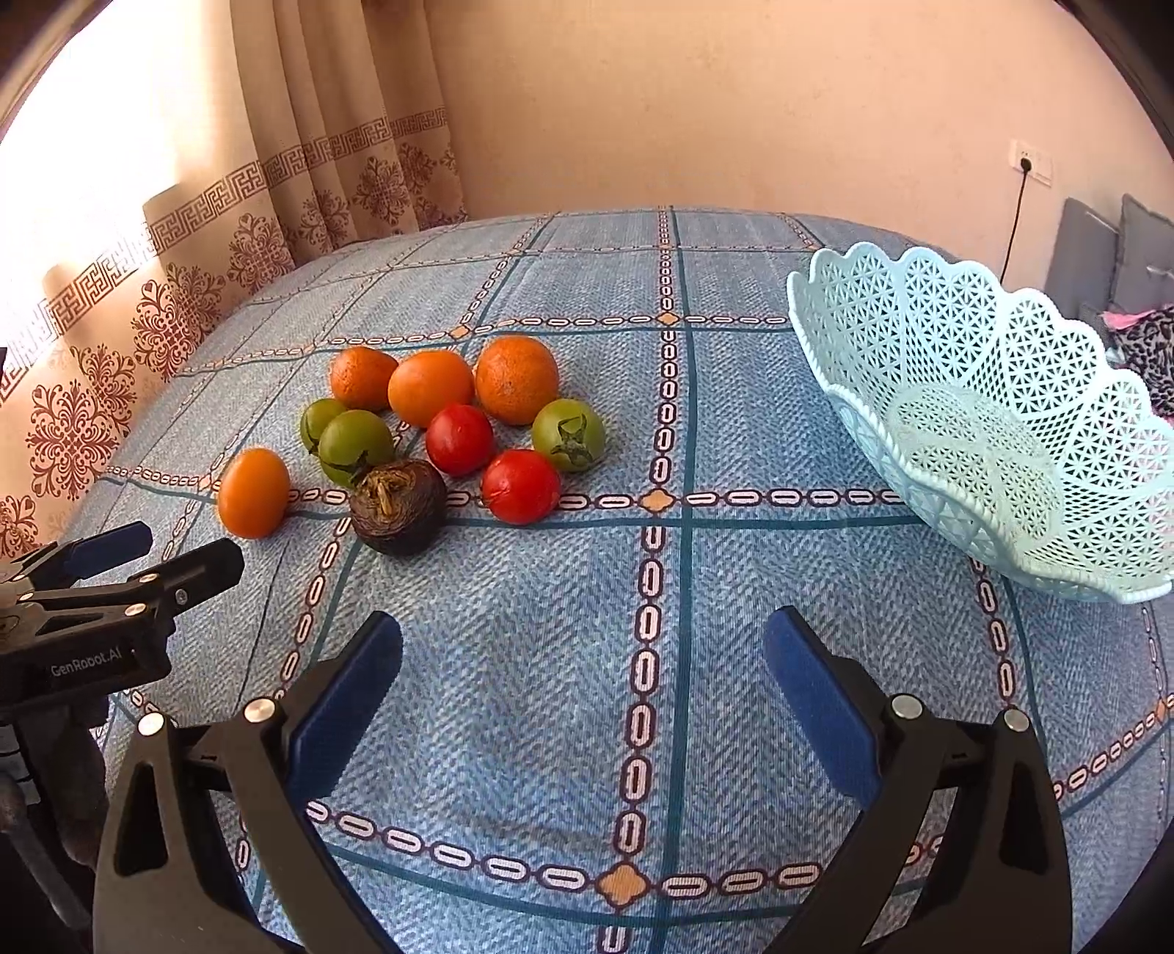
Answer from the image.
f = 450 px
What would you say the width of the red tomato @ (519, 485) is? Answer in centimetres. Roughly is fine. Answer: 3 centimetres
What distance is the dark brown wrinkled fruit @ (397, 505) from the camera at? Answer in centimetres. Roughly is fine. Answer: Roughly 16 centimetres.
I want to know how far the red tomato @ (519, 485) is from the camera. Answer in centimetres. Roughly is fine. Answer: It's about 16 centimetres away.
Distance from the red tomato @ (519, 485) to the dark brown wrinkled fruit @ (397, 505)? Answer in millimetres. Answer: Just about 46 millimetres.
